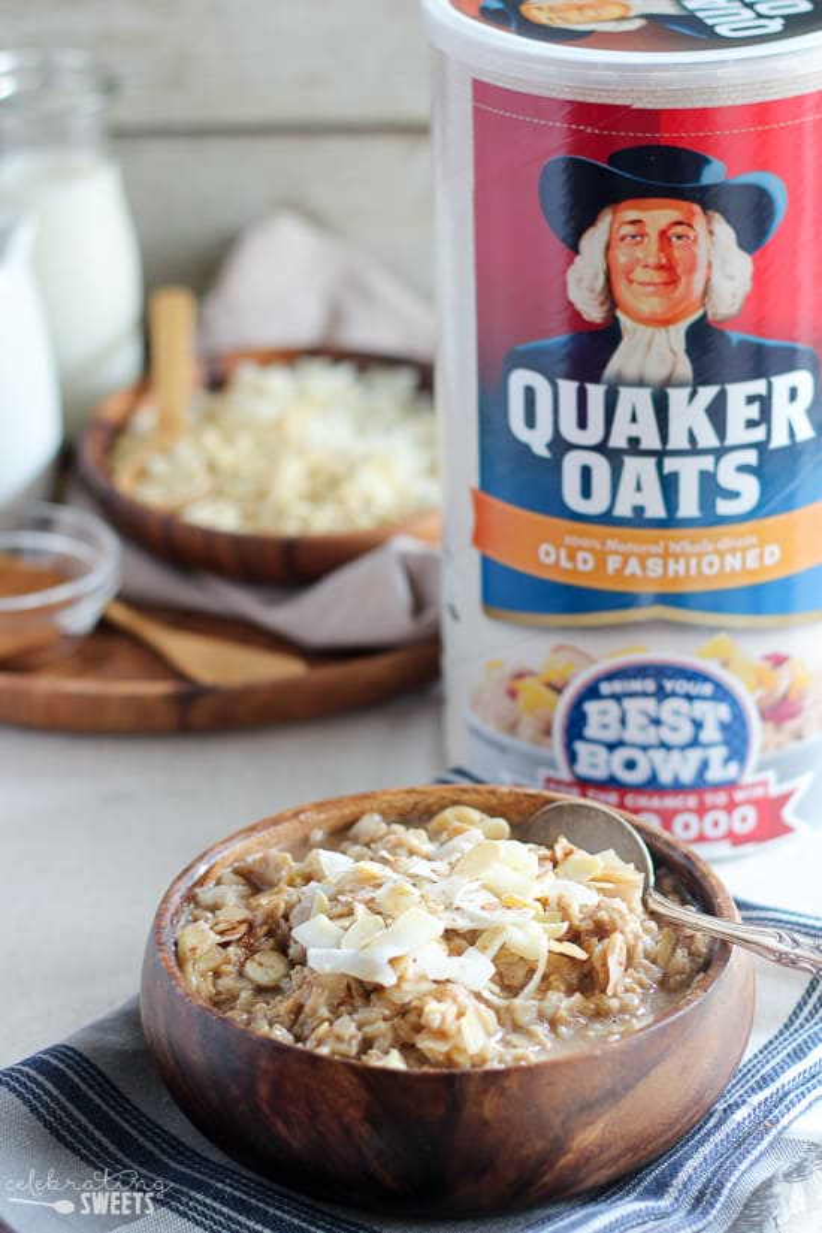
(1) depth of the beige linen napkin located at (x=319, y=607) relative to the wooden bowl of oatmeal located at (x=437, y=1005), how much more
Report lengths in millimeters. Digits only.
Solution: 270
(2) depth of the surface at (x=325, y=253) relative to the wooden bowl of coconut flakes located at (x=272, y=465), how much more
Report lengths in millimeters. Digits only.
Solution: 174
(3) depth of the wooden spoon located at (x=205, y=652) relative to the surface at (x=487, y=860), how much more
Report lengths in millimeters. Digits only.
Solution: 227
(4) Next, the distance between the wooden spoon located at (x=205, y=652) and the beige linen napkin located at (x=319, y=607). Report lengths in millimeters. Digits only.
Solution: 43
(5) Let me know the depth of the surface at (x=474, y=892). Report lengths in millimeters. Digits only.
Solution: 740
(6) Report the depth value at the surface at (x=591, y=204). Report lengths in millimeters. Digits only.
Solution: 781
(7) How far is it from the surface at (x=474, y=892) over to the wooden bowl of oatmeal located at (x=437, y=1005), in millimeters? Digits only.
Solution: 43
